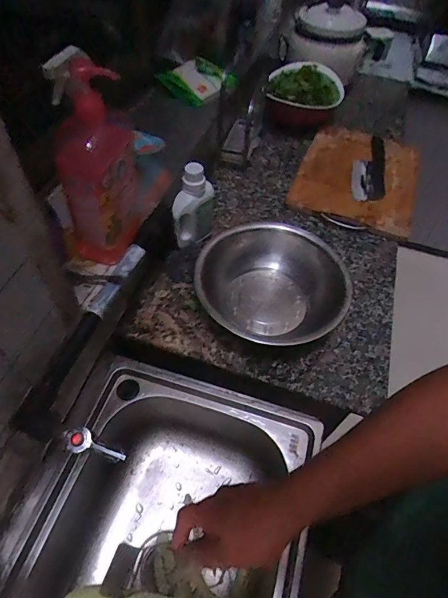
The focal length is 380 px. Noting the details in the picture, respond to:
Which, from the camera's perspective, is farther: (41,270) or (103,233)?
(103,233)

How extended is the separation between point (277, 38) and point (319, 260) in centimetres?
98.6

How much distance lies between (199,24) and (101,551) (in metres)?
1.164

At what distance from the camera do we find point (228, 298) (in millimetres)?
720

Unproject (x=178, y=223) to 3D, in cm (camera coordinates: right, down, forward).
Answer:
(-9.0, -14.9, 74.3)

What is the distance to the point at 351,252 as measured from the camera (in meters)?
0.820

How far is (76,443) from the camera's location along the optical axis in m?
0.418

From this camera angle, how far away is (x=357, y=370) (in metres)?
0.655

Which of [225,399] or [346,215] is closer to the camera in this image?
[225,399]

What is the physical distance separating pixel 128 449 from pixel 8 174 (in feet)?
1.822

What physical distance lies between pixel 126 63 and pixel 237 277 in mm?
592

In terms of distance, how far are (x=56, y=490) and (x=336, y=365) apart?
1.587 ft

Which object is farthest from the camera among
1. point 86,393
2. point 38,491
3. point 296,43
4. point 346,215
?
point 296,43

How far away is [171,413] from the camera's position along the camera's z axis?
2.400 feet

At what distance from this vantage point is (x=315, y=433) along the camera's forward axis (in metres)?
0.593

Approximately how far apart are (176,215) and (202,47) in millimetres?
561

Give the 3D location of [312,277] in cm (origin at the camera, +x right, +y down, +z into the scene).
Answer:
(16.1, -3.9, 67.9)

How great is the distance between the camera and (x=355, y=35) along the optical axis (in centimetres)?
109.6

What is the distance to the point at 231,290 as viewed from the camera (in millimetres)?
733

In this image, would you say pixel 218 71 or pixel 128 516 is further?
pixel 218 71

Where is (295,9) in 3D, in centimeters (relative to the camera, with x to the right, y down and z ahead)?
(23.7, -95.8, 124.1)

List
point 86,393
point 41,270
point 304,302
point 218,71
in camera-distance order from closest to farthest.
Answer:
point 41,270, point 86,393, point 304,302, point 218,71

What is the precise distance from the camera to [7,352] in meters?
0.424
